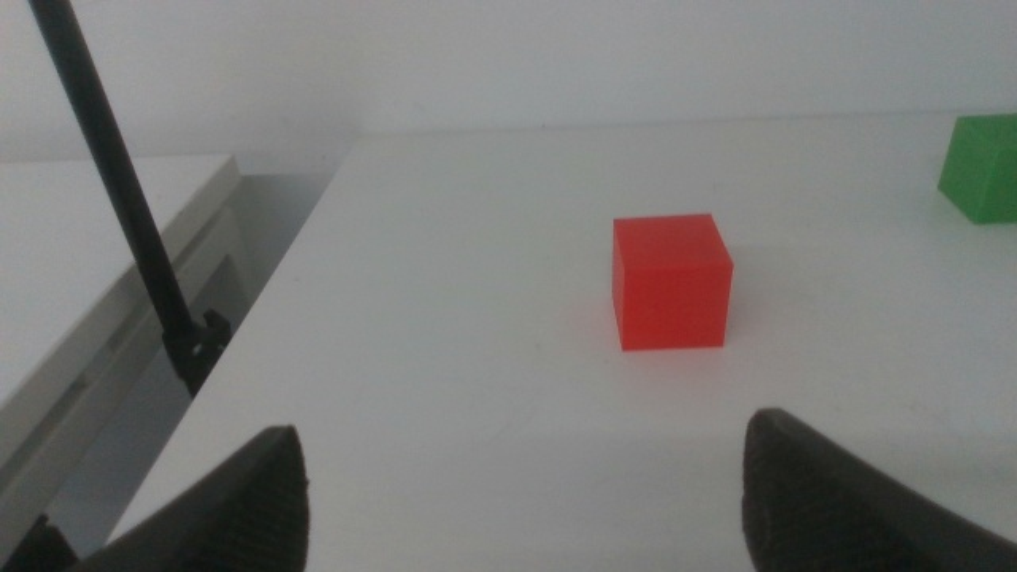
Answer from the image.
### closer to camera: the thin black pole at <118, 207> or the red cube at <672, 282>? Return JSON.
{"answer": "red cube"}

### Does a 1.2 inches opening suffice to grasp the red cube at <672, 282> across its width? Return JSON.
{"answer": false}

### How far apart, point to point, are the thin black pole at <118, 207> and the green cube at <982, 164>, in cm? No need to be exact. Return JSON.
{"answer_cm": 52}

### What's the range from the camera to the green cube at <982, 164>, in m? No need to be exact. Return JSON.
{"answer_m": 0.44}

